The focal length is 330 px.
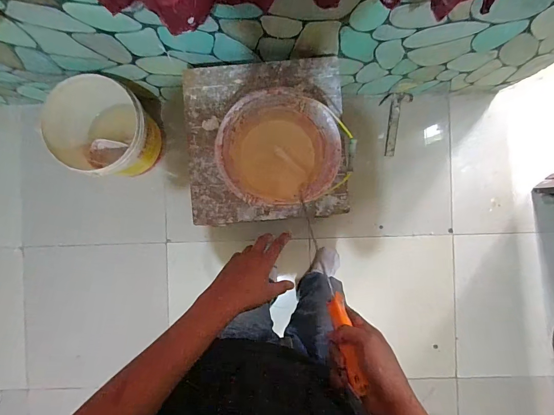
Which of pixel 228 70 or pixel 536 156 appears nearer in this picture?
pixel 228 70

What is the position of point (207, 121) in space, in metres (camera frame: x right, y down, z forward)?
(-0.200, -0.245, 0.931)

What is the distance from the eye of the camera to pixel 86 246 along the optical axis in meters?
1.454

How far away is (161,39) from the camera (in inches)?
34.94

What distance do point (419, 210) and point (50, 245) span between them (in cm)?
159.7

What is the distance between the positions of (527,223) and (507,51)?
764 mm

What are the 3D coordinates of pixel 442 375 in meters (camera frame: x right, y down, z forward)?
(0.681, 0.692, 1.396)

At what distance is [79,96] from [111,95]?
227 millimetres

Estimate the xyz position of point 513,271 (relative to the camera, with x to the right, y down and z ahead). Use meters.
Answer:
(1.015, 0.277, 1.470)

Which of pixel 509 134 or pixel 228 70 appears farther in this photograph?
pixel 509 134

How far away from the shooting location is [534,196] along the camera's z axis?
1429 mm

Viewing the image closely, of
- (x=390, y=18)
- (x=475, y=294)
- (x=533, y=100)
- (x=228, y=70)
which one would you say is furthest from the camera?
(x=475, y=294)

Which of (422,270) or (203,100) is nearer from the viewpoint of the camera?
(203,100)

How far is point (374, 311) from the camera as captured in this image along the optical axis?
1474 millimetres

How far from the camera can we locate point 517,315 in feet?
4.894

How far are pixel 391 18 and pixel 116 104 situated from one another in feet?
3.541

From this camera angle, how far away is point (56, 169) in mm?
1380

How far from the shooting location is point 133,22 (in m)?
0.801

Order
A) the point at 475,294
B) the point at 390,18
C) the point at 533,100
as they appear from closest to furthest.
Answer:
the point at 390,18
the point at 533,100
the point at 475,294

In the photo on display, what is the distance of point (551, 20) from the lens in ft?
2.696

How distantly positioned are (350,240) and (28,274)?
1413 mm

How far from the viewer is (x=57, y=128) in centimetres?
103.4

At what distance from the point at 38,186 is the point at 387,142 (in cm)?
150.1
